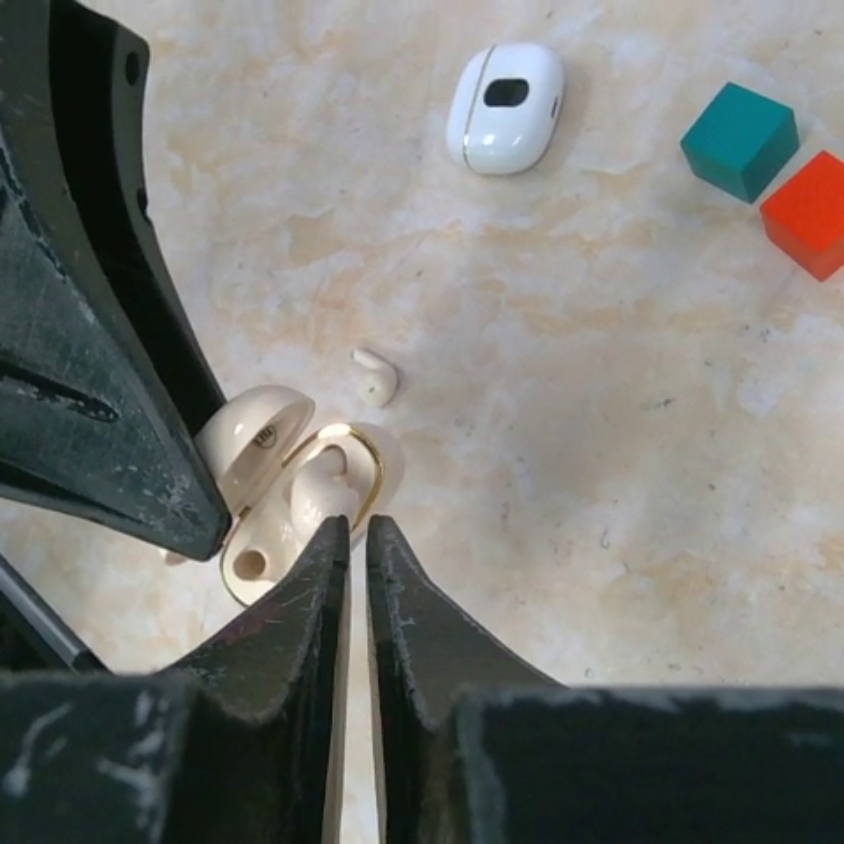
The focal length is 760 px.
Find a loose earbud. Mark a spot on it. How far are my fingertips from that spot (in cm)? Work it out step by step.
Where the fingertips would meet: at (359, 532), depth ~ 14.9 cm
Loose earbud: at (373, 373), depth ~ 33.0 cm
Ahead = object depth - fingertip depth = 33.0 - 14.9 = 18.1 cm
Right of the fingertips ~ 0.1 cm
Down from the fingertips ~ -4.4 cm
Straight-line distance = sqrt(ahead**2 + right**2 + down**2) = sqrt(18.1**2 + 0.1**2 + (-4.4)**2) = 18.6 cm
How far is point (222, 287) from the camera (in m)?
0.40
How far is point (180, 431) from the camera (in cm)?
16.0
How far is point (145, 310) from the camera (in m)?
0.18
